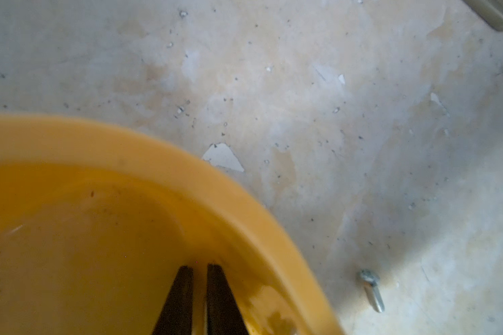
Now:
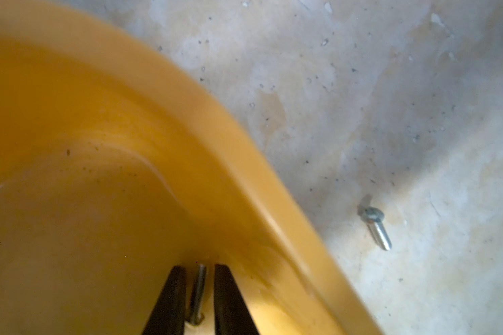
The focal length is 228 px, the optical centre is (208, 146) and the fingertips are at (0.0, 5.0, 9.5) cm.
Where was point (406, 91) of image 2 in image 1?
[405, 161]
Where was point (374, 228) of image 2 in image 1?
[369, 289]
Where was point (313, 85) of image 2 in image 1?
[323, 148]
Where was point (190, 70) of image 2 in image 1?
[213, 126]
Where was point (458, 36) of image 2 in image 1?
[453, 116]
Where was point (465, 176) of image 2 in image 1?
[453, 244]
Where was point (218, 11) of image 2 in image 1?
[244, 73]
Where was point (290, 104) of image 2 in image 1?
[301, 164]
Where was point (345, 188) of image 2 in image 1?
[345, 248]
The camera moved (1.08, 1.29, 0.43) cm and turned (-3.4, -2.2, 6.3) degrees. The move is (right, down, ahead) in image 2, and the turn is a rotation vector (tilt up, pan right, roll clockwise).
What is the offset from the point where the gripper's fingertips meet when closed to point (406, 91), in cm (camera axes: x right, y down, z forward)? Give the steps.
Same point in image 1: (405, 161)
Lens distortion: small, but non-square pixels can throw off triangulation
Estimated depth: about 10.3 cm
Right of the camera: about 9.0 cm
Down from the camera: about -2.3 cm
Offset = (right, down, depth) - fingertips = (9.0, -2.3, 10.3) - (0.0, 5.0, 9.5) = (9.0, -7.3, 0.8) cm
Would closing now pinch that exact spot? no
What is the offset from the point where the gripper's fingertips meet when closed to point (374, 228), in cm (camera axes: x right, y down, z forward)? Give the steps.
Same point in image 1: (369, 289)
Lens distortion: small, but non-square pixels can throw off triangulation
Estimated depth: about 10.3 cm
Right of the camera: about 7.5 cm
Down from the camera: about 3.5 cm
Offset = (right, down, depth) - fingertips = (7.5, 3.5, 10.3) - (0.0, 5.0, 9.5) = (7.5, -1.5, 0.8) cm
Would closing now pinch that exact spot? no
